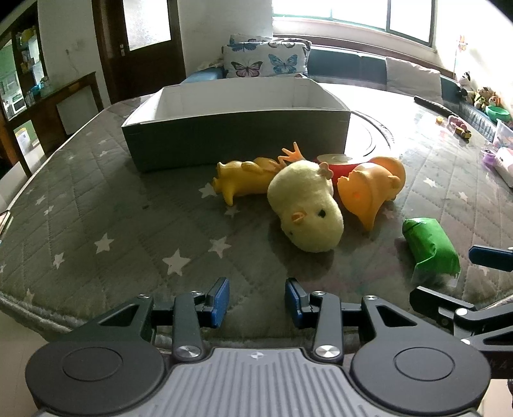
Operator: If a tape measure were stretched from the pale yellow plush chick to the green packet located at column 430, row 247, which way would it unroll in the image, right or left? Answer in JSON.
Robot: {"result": "right"}
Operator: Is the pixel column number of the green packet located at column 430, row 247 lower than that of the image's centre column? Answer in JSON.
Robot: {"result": "no"}
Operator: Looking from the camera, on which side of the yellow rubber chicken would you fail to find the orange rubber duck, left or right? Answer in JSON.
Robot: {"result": "left"}
